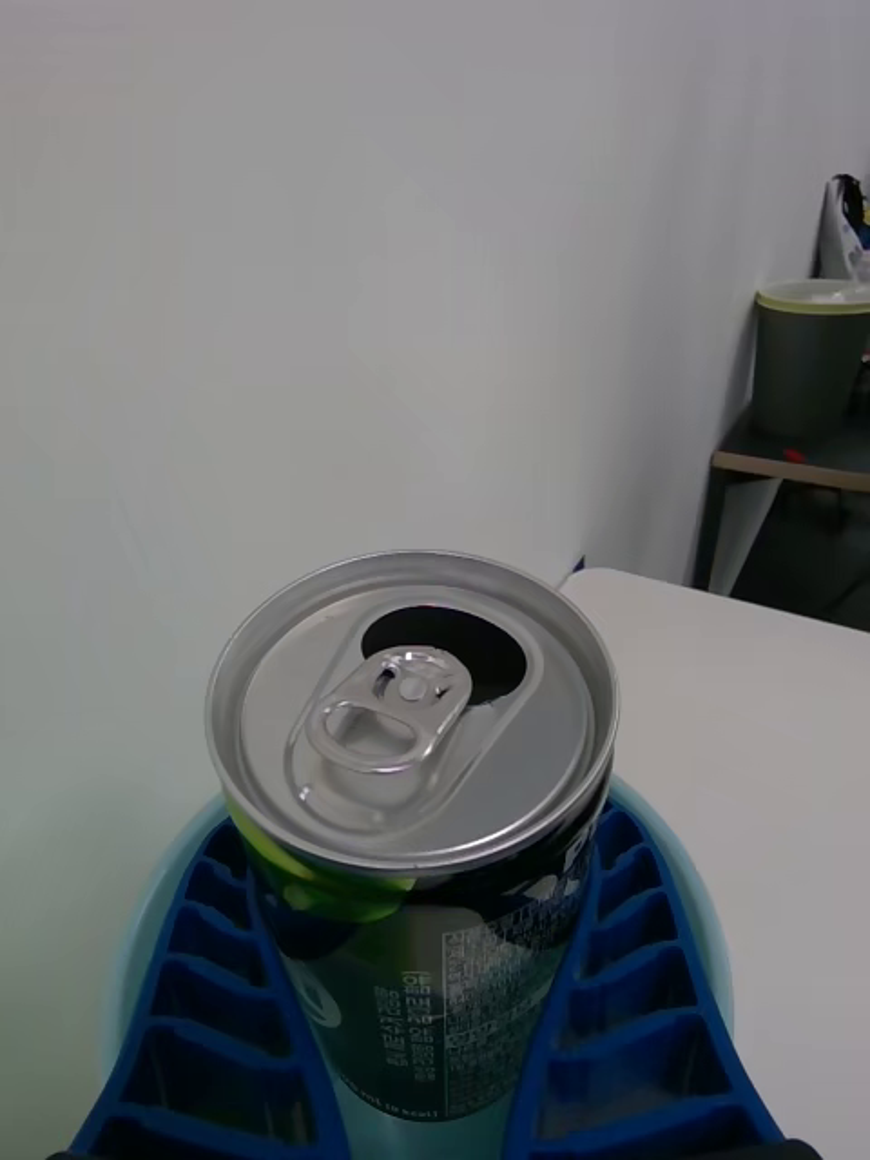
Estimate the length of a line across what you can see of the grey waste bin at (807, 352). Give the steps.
True size ≈ 28.4 cm
Edges: (807, 439), (814, 280)
Size in the image = √((814 − 807)² + (439 − 280)²) = 159 px
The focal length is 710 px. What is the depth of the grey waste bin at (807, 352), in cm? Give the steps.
Distance = focal length × true size / size in the image = 710 × 28.4 / 159 = 126.8 cm
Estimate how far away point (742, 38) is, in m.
0.786
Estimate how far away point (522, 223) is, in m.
0.479
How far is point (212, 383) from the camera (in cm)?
29.9
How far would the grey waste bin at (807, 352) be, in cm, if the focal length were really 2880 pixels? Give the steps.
Distance = focal length × true size / size in the image = 2880 × 28.4 / 159 = 514.4 cm
